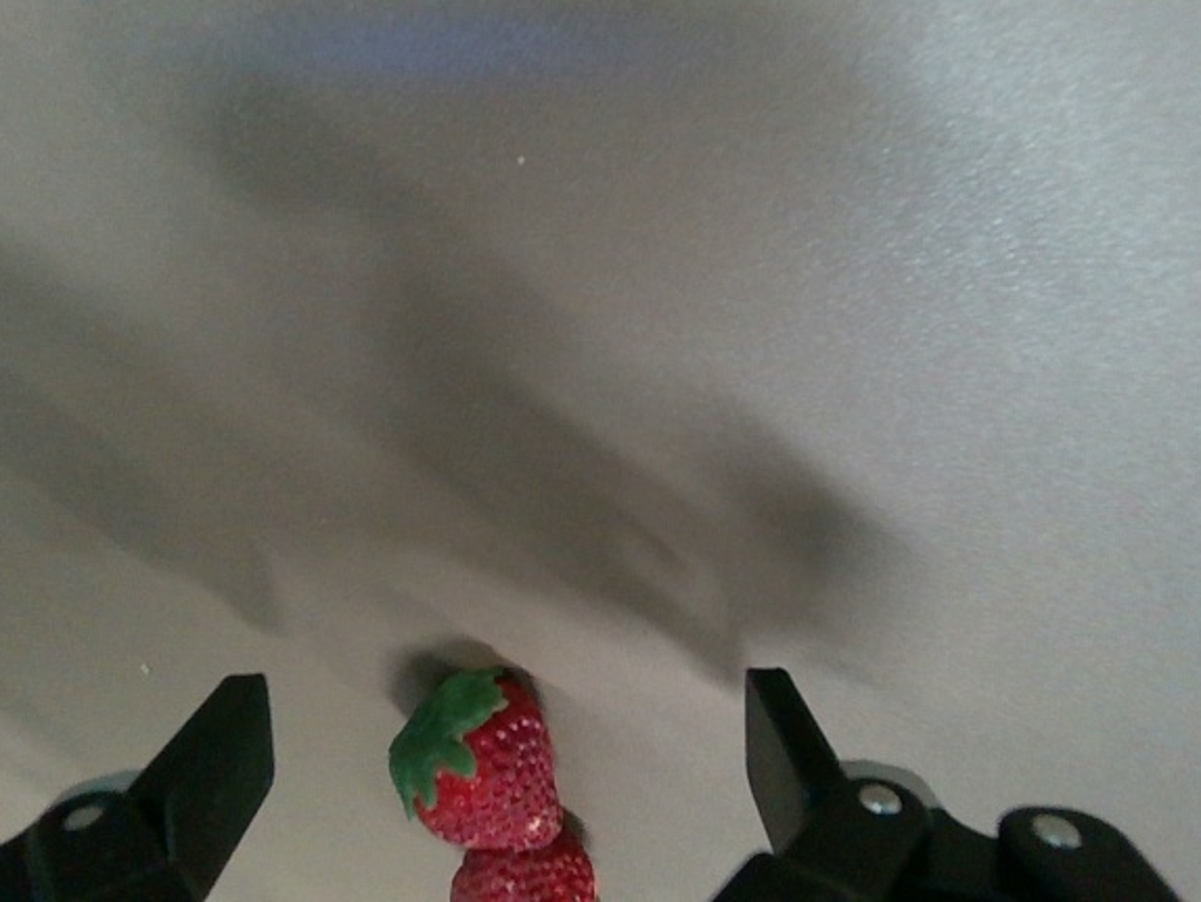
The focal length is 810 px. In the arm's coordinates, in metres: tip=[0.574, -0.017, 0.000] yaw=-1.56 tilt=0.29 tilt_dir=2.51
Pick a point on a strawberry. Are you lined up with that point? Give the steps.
Strawberry: pixel (471, 756)
Where the gripper would land: (510, 697)
Error right in the image ≈ -0.005 m
Error up in the image ≈ -0.008 m
Image right, in the arm's axes = (cos(yaw), sin(yaw)) = (cos(-1.56), sin(-1.56)) = (0.011, -1.000)
Image up, in the arm's axes = (-sin(yaw), cos(yaw)) = (1.000, 0.011)
Move = error right × image right + error up × image up = -0.005 × (0.011, -1.000) + (-0.008) × (1.000, 0.011) = (-0.008, 0.005) m
Target = tip + move = (0.574, -0.017) + (-0.008, 0.005) = (0.566, -0.012) m
Length of the move = √((-0.008)² + 0.005²) = 0.009 m
Lined up (within 0.02 m)? 0.009 < 0.02, so yes
